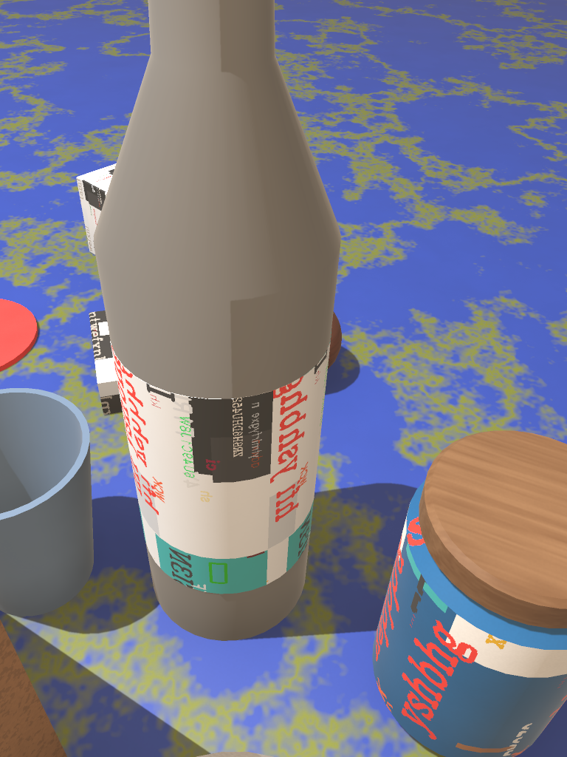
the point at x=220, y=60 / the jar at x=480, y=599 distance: 16.6 cm
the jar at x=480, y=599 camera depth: 19.6 cm
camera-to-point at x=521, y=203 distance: 64.6 cm
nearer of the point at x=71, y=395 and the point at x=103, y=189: the point at x=71, y=395
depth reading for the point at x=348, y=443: 39.1 cm
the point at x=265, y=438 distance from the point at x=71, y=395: 23.8 cm
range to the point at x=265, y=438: 21.4 cm
